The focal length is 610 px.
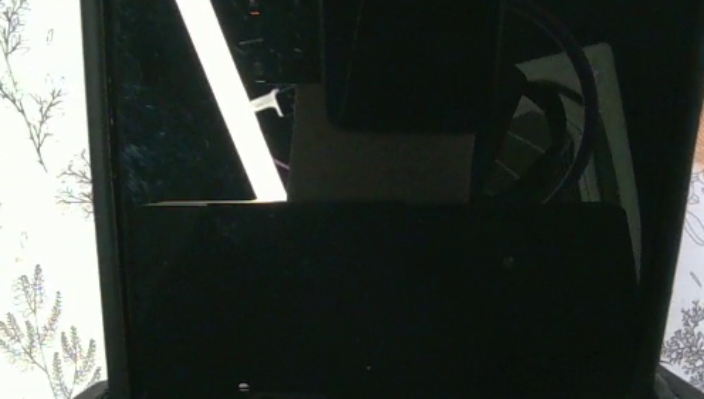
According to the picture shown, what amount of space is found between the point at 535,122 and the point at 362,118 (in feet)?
0.071

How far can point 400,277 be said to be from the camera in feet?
0.262

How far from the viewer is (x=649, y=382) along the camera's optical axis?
8.1cm

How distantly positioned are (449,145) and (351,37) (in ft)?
0.059

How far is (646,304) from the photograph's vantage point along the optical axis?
8.1 centimetres

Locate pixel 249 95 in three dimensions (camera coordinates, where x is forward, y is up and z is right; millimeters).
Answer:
(75, 13, -13)

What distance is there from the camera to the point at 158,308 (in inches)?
3.17

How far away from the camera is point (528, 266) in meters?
0.080

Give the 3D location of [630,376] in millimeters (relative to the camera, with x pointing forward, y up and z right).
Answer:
(83, -24, 38)

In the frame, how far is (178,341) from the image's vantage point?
8.2 centimetres

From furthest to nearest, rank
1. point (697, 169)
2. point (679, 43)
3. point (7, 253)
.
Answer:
point (697, 169)
point (7, 253)
point (679, 43)

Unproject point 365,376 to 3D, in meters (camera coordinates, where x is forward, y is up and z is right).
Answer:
(0.083, -0.024, 0.002)

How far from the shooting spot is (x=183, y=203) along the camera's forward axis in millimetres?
78

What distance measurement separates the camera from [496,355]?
0.270 feet

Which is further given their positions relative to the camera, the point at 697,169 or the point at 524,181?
the point at 697,169

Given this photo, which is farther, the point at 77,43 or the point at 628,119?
the point at 77,43

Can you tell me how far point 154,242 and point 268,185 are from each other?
17mm

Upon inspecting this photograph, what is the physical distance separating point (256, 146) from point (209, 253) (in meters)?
0.015

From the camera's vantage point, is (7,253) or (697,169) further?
(697,169)

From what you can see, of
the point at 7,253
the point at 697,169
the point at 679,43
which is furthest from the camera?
the point at 697,169

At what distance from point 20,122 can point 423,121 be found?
159mm

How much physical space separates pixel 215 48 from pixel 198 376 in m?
0.043

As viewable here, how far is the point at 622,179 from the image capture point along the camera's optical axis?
0.077 meters
